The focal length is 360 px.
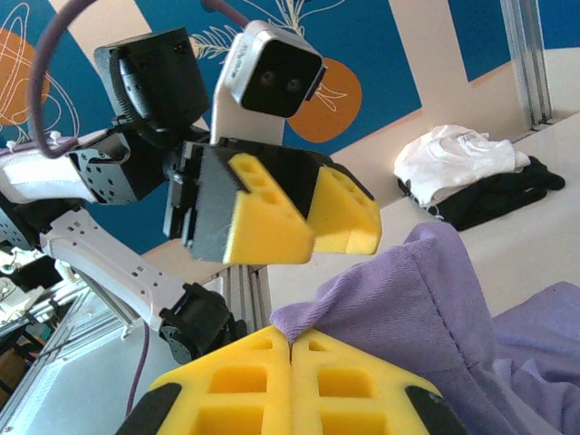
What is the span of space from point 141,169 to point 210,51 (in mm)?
443

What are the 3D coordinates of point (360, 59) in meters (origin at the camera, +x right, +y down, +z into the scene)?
(0.140, -0.308, 0.690)

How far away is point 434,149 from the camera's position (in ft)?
2.277

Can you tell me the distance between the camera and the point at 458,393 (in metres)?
0.101

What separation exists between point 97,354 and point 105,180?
2.051ft

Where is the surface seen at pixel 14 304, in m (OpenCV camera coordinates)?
(-0.885, 0.280, 1.141)

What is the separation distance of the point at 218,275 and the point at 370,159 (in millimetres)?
425

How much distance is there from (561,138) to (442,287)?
73.3cm

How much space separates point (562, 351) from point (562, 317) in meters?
0.045

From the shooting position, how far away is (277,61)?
19.1 cm

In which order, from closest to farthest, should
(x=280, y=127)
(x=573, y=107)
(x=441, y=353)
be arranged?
1. (x=441, y=353)
2. (x=280, y=127)
3. (x=573, y=107)

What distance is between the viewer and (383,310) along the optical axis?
98 mm

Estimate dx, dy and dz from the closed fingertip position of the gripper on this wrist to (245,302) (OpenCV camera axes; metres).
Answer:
(-0.082, 0.125, 0.574)

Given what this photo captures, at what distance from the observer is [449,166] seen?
2.036 ft

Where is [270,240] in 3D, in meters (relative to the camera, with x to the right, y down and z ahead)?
(-0.008, 0.010, 0.153)

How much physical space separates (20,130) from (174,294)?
1.523 ft

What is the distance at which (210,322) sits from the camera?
0.465 metres

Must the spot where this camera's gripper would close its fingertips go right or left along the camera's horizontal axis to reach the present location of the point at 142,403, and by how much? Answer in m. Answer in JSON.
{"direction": "left", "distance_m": 0.026}

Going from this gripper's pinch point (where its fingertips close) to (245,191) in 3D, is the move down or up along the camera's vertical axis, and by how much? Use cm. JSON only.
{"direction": "up", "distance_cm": 4.5}

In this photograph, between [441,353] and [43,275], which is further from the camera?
[43,275]

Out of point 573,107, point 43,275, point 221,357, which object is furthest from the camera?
point 43,275

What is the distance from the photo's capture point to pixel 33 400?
72.1 cm

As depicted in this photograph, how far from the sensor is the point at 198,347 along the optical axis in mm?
448

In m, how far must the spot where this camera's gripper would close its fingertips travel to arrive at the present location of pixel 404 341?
0.032

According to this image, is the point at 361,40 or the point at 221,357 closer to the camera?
the point at 221,357

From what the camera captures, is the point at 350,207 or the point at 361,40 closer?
the point at 350,207

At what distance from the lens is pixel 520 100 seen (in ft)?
2.526
